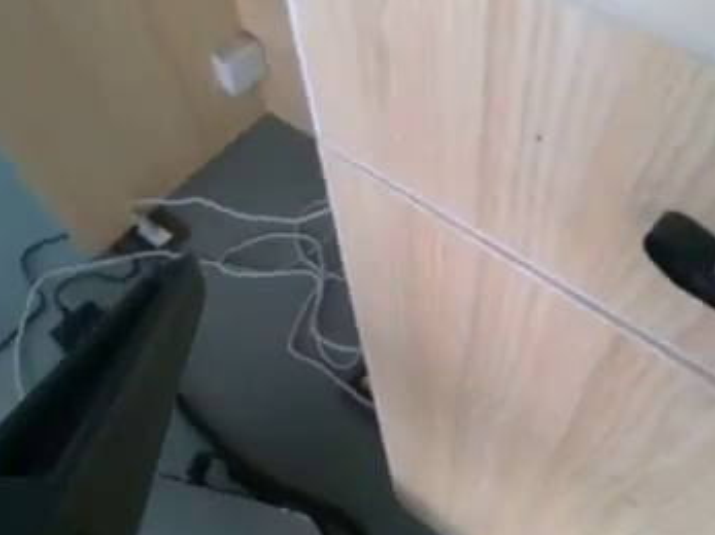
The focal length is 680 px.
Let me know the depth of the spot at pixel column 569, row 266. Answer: 286 mm
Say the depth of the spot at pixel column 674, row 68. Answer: 184 mm
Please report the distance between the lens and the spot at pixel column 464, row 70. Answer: 243 mm
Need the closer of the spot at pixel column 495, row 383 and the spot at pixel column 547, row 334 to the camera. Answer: The spot at pixel column 547, row 334
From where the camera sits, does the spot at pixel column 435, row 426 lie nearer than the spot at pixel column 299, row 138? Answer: Yep
